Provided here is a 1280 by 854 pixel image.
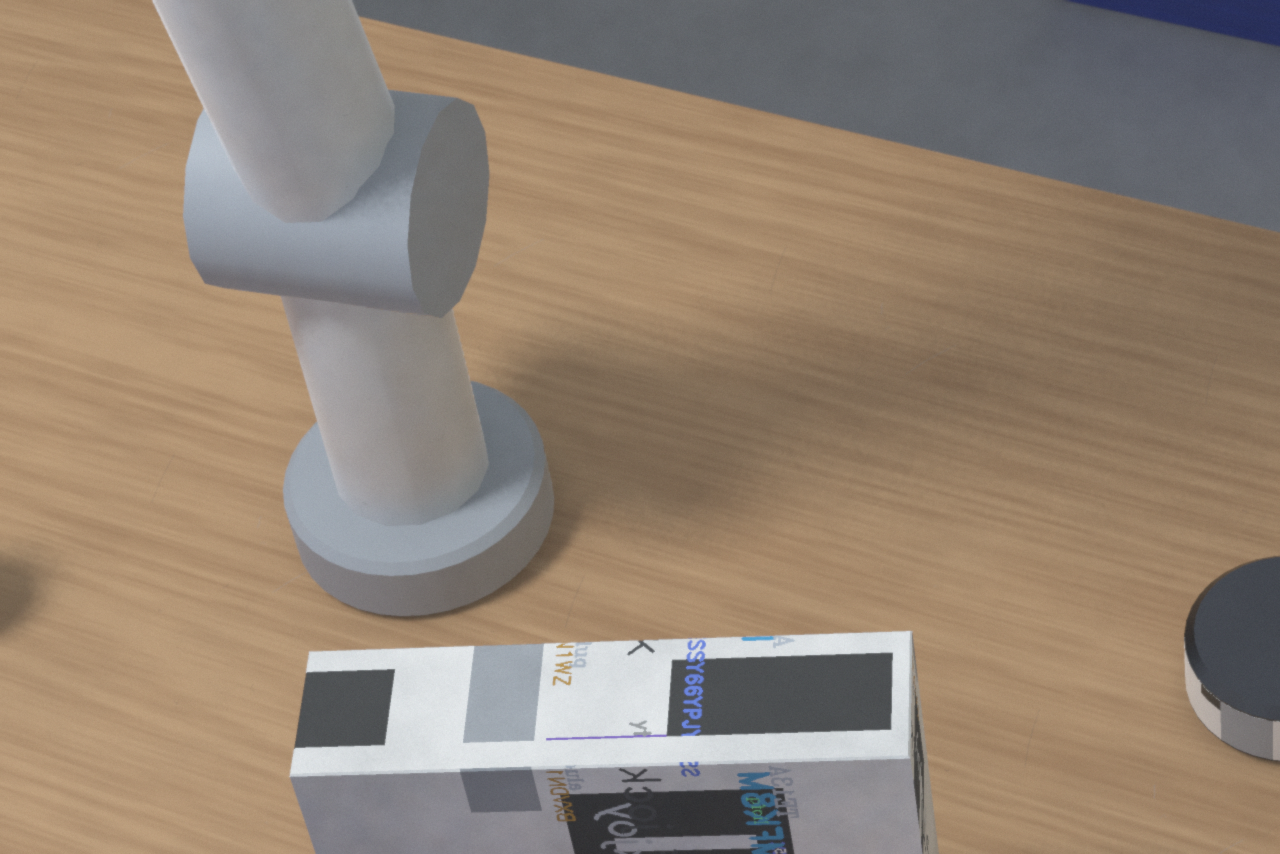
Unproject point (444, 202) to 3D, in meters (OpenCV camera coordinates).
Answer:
(-0.077, -0.088, 1.416)

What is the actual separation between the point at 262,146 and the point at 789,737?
0.992ft

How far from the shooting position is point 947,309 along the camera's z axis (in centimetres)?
162.7

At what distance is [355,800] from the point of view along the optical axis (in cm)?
129.8

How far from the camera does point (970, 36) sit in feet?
10.042

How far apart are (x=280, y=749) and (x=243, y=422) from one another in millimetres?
192

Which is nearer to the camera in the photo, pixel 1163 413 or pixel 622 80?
pixel 1163 413

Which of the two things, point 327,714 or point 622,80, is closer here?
point 327,714

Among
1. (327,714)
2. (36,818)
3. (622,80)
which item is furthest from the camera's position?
(622,80)

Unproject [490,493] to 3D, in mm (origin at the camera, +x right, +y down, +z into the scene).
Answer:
(-64, 28, 1540)

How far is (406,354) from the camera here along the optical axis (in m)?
1.463

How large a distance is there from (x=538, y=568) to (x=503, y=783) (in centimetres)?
27.8

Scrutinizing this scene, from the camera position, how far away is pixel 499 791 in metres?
1.288

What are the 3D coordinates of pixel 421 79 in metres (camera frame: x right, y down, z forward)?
(-0.108, -0.172, 1.780)

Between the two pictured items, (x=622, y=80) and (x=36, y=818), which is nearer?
(x=36, y=818)

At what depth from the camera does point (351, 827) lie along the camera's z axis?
4.299ft

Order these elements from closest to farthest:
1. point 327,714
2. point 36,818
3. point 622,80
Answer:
point 327,714 → point 36,818 → point 622,80

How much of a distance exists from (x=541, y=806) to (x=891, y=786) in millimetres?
127

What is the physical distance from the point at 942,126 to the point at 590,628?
152.5cm

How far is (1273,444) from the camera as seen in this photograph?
1547 mm

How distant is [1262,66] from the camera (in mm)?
2989

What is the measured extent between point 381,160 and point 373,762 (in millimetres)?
244

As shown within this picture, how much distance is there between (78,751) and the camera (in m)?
1.520
